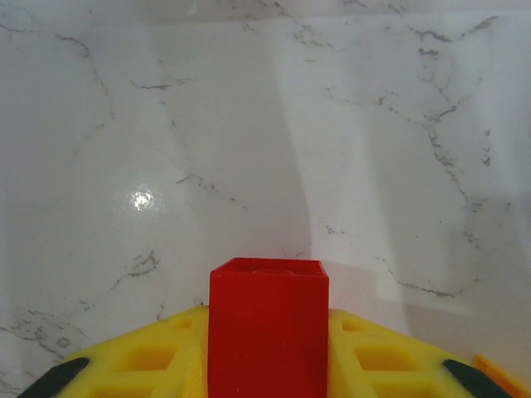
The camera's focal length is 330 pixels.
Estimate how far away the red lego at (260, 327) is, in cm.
8.6
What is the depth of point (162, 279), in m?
0.12
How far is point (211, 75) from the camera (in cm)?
12.8
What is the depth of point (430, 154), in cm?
11.7
